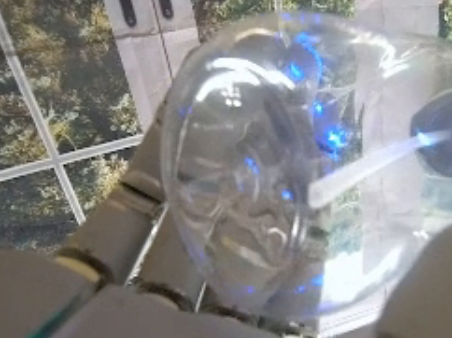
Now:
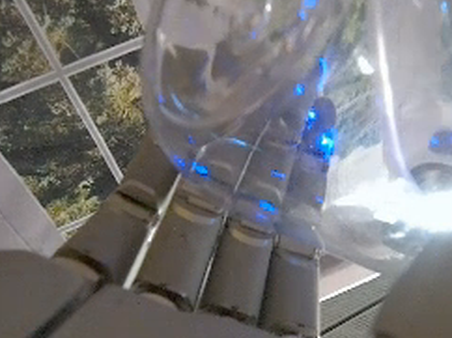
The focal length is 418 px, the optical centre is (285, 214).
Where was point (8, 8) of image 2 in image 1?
[16, 100]
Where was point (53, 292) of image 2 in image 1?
on the gripper
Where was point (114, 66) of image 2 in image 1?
[109, 158]
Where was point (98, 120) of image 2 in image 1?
[85, 205]
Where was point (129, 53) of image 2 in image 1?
[126, 148]
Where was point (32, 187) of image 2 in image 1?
hidden
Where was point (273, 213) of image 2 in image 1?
out of view
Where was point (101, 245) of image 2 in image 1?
on the gripper
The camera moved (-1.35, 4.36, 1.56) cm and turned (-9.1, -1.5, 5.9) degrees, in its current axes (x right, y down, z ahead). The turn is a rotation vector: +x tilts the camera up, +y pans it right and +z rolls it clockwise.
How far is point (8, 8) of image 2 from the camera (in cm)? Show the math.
Match in image 1: (16, 100)
Lens distortion: small, but non-square pixels can throw off triangulation
Depth ≈ 47.1 cm
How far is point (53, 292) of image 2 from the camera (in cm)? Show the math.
Match in image 1: it moves with the camera, so can't triangulate
Depth ≈ 6.8 cm
